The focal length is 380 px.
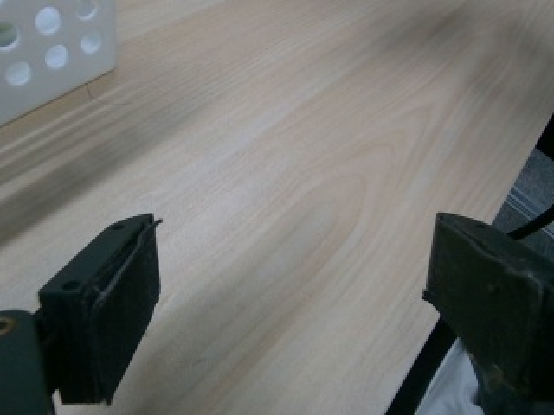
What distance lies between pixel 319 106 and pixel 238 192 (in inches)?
2.85

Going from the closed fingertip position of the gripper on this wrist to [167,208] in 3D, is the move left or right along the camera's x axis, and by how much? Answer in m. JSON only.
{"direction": "left", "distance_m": 0.048}

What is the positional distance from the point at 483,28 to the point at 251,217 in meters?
0.259

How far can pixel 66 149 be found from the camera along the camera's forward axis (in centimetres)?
14.3

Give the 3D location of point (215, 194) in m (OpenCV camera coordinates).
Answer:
(-0.025, -0.005, 0.153)

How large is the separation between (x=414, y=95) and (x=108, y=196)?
0.179 metres

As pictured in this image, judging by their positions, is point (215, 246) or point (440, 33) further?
point (440, 33)

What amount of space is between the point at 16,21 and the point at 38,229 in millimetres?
66

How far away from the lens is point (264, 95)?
7.44 inches

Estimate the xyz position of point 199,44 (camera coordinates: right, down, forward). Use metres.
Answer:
(-0.040, -0.085, 0.194)

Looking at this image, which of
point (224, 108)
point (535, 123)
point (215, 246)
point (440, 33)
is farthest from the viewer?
point (440, 33)

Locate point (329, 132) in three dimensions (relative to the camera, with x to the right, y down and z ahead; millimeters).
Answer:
(26, -38, 190)

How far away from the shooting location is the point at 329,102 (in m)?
0.200

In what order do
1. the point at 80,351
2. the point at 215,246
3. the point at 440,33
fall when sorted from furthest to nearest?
the point at 440,33 → the point at 215,246 → the point at 80,351

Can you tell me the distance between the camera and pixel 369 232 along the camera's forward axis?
16.6 centimetres

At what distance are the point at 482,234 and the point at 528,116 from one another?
214 millimetres

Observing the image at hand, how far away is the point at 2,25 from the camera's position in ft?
0.370

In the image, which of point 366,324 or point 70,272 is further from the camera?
point 366,324

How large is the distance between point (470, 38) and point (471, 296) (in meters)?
0.262

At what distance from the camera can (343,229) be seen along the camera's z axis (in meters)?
0.163

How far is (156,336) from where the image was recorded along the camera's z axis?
0.121 metres

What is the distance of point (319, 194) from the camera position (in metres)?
0.169

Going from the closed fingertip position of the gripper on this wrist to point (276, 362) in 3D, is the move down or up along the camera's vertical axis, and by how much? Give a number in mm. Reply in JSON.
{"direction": "down", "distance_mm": 45}

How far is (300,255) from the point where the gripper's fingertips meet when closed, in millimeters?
39

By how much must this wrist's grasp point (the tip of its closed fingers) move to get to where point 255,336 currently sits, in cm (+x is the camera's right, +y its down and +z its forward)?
(-1.3, 3.7, 1.6)

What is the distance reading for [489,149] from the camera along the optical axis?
0.220 m
